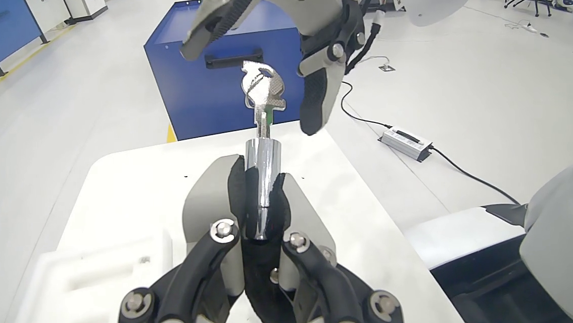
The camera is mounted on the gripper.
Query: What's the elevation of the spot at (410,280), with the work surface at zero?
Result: It's 0.0 cm up.
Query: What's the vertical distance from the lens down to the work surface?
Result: The camera is at 35.9 cm.
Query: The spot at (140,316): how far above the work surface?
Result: It's 28.8 cm up.
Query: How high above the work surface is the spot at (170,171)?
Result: It's 0.0 cm up.
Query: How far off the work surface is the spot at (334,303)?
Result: Its height is 28.6 cm.
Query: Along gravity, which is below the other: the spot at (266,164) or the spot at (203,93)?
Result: It's the spot at (203,93).
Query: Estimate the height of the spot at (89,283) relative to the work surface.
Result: Its height is 2.6 cm.
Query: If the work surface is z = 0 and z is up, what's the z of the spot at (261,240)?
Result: It's 26.2 cm up.
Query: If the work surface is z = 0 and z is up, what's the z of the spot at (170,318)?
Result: It's 28.9 cm up.
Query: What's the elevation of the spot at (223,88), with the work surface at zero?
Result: Its height is 9.8 cm.
